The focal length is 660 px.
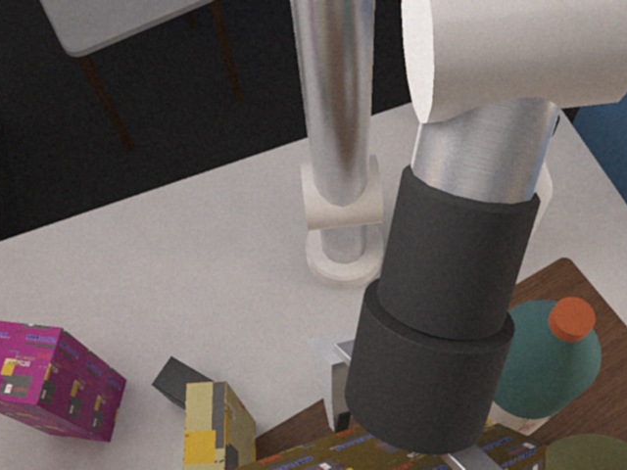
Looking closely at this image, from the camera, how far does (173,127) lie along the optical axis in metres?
2.124

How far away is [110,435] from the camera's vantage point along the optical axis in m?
0.767

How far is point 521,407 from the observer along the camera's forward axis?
1.878 feet

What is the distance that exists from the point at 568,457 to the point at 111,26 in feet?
4.923

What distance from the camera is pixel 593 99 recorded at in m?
0.268

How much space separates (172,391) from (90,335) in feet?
0.595

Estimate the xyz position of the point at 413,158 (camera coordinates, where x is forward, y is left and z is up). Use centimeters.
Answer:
(30.3, -4.7, 3.6)

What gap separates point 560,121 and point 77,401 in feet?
2.391

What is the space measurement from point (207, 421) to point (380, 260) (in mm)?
329

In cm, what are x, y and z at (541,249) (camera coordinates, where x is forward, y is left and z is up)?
(84.4, -29.6, -1.8)

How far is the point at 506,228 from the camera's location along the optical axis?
0.281 metres

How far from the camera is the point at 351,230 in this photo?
2.422ft

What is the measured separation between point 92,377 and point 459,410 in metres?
0.502

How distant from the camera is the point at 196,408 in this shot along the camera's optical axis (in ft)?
1.945

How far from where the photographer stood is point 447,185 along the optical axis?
0.922 feet

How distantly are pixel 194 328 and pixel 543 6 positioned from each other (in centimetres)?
66.4

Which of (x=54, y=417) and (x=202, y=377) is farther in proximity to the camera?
(x=202, y=377)

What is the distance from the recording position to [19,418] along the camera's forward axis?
687mm

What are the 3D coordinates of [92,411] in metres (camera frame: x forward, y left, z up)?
(0.714, 0.238, -0.191)
